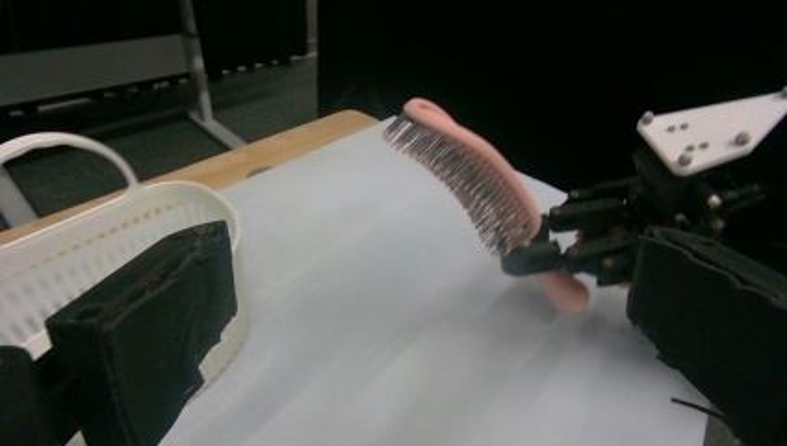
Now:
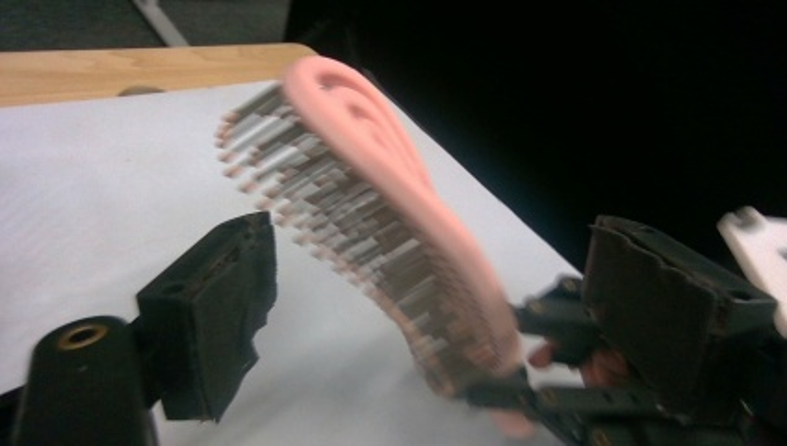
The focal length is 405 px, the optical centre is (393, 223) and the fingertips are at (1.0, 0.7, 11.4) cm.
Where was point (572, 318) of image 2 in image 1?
[582, 211]
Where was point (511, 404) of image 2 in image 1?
[555, 263]
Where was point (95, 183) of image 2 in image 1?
[260, 228]
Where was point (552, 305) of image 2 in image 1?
[567, 208]
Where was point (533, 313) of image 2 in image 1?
[556, 215]
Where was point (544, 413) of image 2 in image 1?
[575, 261]
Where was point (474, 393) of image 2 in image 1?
[534, 262]
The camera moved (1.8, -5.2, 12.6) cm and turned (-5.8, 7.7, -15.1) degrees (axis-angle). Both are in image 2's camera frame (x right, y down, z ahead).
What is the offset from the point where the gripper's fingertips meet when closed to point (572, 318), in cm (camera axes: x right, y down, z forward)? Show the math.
Same point in image 1: (582, 211)
Lens distortion: small
With the camera's turn undone = (582, 211) rotated by (5.8, -7.7, 15.1) degrees = (522, 212)
Parallax in y = 212 - 318 = -106 px
Pixels from centre = 212 - 223 = -11 px
Depth = (focal length × move down - pixels from centre × move ahead) / parallax = (405 × (-5.2) - (-11) × 12.6) / (-106) = (-2106 - (-138.6)) / (-106) = -1967.4 / (-106) = 18.6 cm
Right of the camera = (x - centre x) × depth / focal length = (572 - 393) × 18.6 / 405 = 8.2 cm
Down from the camera = (y - centre y) × depth / focal length = (318 - 223) × 18.6 / 405 = 4.4 cm
From the fingertips = (right, down, depth) - fingertips = (8.2, 4.4, 18.6) - (1.0, 0.7, 11.4) = (7.2, 3.7, 7.2) cm
If I closed now, would that point be between the fingertips? no
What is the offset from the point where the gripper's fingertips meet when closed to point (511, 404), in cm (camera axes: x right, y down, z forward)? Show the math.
Same point in image 1: (555, 263)
Lens distortion: small
With the camera's turn undone = (555, 263) rotated by (5.8, -7.7, 15.1) degrees = (484, 253)
Parallax in y = 253 - 404 = -151 px
Pixels from centre = 253 - 223 = 30 px
Depth = (focal length × move down - pixels from centre × move ahead) / parallax = (405 × (-5.2) - 30 × 12.6) / (-151) = (-2106 - 378) / (-151) = -2484 / (-151) = 16.5 cm
Right of the camera = (x - centre x) × depth / focal length = (511 - 393) × 16.5 / 405 = 4.8 cm
Down from the camera = (y - centre y) × depth / focal length = (404 - 223) × 16.5 / 405 = 7.4 cm
From the fingertips = (right, down, depth) - fingertips = (4.8, 7.4, 16.5) - (1.0, 0.7, 11.4) = (3.8, 6.7, 5.1) cm
If I closed now, would that point be between the fingertips? no
